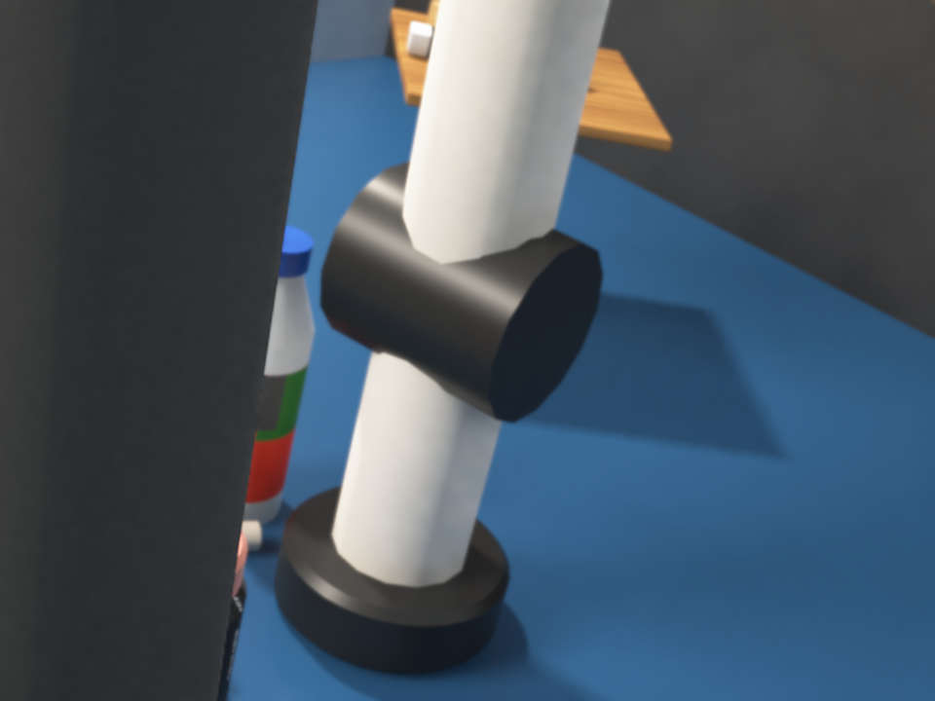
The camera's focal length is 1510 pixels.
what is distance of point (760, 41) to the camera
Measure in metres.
around 1.202 m
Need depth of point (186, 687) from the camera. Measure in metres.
around 0.277 m
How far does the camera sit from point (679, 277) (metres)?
around 1.152 m
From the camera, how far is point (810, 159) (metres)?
around 1.195 m
